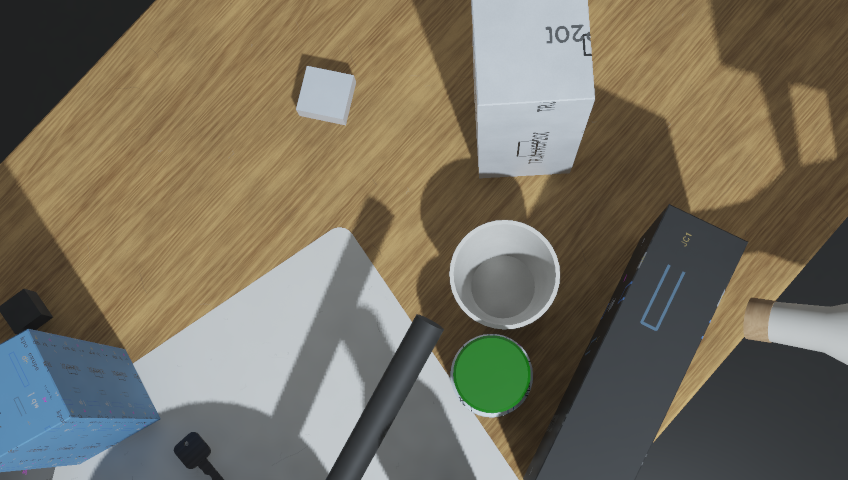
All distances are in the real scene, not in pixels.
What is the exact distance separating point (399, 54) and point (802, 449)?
109.0cm

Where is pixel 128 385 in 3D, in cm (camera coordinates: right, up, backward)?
(-22.9, -11.3, -89.8)

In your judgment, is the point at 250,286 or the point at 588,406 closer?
the point at 588,406

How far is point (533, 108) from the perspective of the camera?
29.51 inches

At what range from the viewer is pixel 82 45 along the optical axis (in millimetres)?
1918

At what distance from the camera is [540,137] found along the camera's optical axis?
2.713ft

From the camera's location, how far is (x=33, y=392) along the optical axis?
73.7cm

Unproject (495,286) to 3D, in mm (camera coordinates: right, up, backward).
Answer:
(58, -38, -936)

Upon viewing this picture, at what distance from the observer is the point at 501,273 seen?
938 mm

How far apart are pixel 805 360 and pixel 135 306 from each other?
3.843ft

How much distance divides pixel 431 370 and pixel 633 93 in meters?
0.283

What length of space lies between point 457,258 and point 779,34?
1.116 ft

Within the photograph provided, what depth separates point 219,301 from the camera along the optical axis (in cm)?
95.0

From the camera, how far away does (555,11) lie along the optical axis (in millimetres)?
744

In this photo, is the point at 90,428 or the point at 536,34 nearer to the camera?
the point at 536,34

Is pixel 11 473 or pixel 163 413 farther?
pixel 163 413

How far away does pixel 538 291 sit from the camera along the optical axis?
3.006 ft

